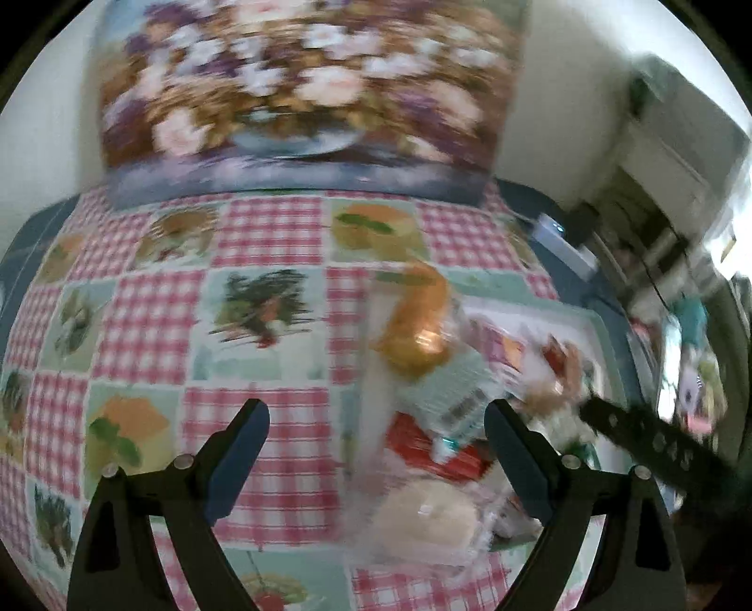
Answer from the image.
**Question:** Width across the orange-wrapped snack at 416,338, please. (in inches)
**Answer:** 2.1 inches

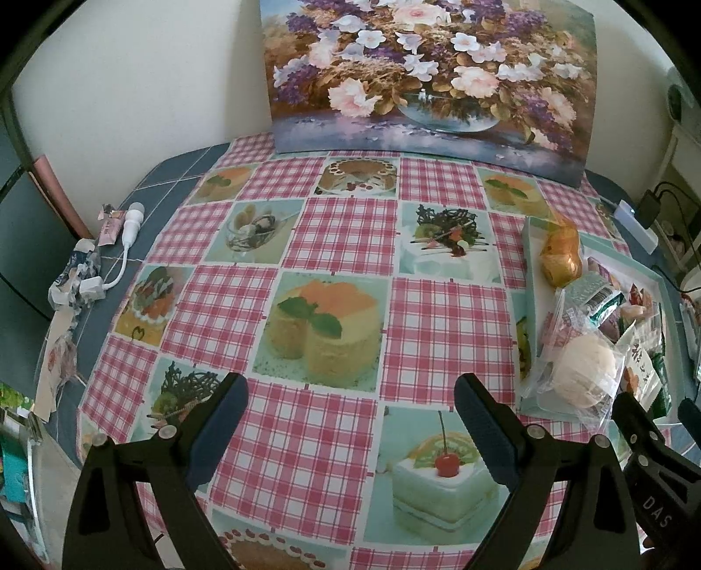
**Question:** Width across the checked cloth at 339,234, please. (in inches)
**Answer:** 4.8 inches

